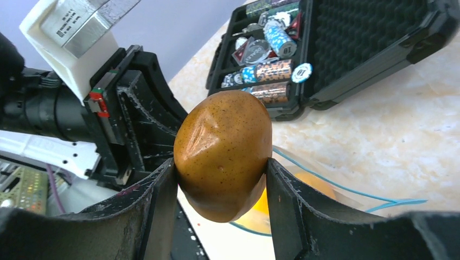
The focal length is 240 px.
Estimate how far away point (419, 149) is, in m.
0.330
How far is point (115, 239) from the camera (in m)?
0.058
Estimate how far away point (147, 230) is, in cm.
8.1
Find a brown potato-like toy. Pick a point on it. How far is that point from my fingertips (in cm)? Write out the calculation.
Where the fingertips would meet: at (223, 164), depth: about 14.9 cm
Brown potato-like toy: at (222, 143), depth: about 12.0 cm
Forward = object depth - fingertip depth = 12.0 - 14.9 = -2.9 cm
Right of the fingertips: about 0.0 cm
Down from the fingertips: about -1.4 cm
Distance = sqrt(forward^2 + right^2 + down^2) = sqrt((-2.9)^2 + 0.0^2 + (-1.4)^2) = 3.2 cm
